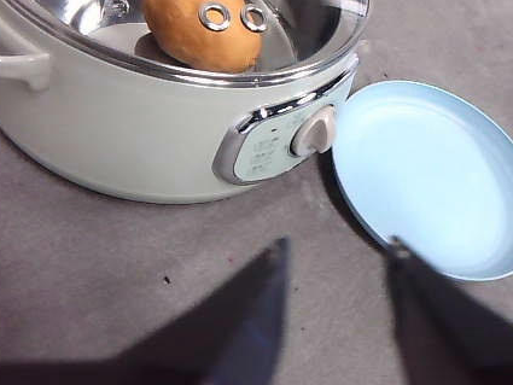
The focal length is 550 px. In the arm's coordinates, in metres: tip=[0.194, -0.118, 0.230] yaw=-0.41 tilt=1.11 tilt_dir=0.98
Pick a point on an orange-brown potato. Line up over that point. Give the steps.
Orange-brown potato: pixel (199, 12)
Spot straight below the gripper: below the picture
Error right in the picture ≈ -0.053 m
Error up in the picture ≈ 0.230 m
Picture right, in the arm's axes = (cos(yaw), sin(yaw)) = (cos(-0.41), sin(-0.41)) = (0.917, -0.399)
Picture up, in the arm's axes = (-sin(yaw), cos(yaw)) = (0.399, 0.917)
Move = error right × picture right + error up × picture up = -0.053 × (0.917, -0.399) + 0.230 × (0.399, 0.917) = (0.043, 0.232) m
New position = tip + move = (0.194, -0.118) + (0.043, 0.232) = (0.237, 0.114) m
Distance to move = √(0.043² + 0.232²) = 0.236 m
Lined up before the move (within 0.02 m)? 0.236 ≥ 0.02, so no
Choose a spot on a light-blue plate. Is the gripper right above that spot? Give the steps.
Light-blue plate: pixel (439, 178)
Spot straight below the gripper: below the picture
Error right in the picture ≈ 0.172 m
Error up in the picture ≈ 0.227 m
Picture right, in the arm's axes = (cos(yaw), sin(yaw)) = (cos(-0.41), sin(-0.41)) = (0.917, -0.399)
Picture up, in the arm's axes = (-sin(yaw), cos(yaw)) = (0.399, 0.917)
Move = error right × picture right + error up × picture up = 0.172 × (0.917, -0.399) + 0.227 × (0.399, 0.917) = (0.248, 0.140) m
New position = tip + move = (0.194, -0.118) + (0.248, 0.140) = (0.442, 0.022) m
Distance to move = √(0.248² + 0.140²) = 0.285 m
Lined up (within 0.02 m)? 0.285 ≥ 0.02, so no
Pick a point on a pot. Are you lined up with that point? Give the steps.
Pot: pixel (126, 114)
Spot straight below the gripper: below the picture
Error right in the picture ≈ -0.074 m
Error up in the picture ≈ 0.131 m
Picture right, in the arm's axes = (cos(yaw), sin(yaw)) = (cos(-0.41), sin(-0.41)) = (0.917, -0.399)
Picture up, in the arm's axes = (-sin(yaw), cos(yaw)) = (0.399, 0.917)
Move = error right × picture right + error up × picture up = -0.074 × (0.917, -0.399) + 0.131 × (0.399, 0.917) = (-0.016, 0.150) m
New position = tip + move = (0.194, -0.118) + (-0.016, 0.150) = (0.178, 0.032) m
Distance to move = √((-0.016)² + 0.150²) = 0.151 m
Lined up (within 0.02 m)? 0.151 ≥ 0.02, so no
